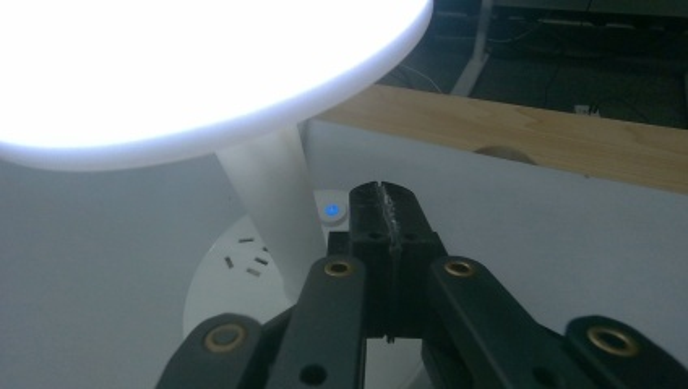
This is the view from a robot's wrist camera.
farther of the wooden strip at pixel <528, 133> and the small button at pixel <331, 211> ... wooden strip
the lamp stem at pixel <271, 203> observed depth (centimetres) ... 10
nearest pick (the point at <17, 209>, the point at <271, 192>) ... point at <271, 192>
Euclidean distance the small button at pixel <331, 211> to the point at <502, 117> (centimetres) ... 21
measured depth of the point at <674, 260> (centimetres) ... 18
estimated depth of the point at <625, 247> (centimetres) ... 18
